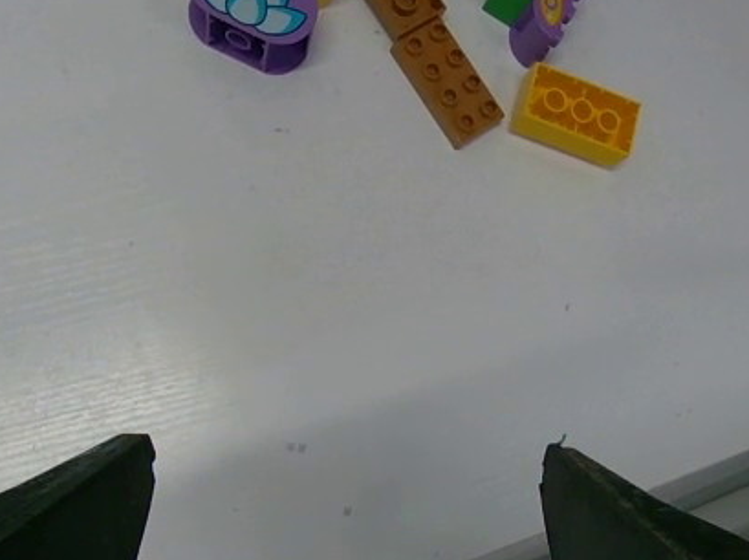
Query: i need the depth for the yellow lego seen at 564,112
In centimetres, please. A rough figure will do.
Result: 38
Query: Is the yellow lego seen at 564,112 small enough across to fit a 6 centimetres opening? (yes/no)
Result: Yes
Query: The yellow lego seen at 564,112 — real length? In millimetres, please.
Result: 68
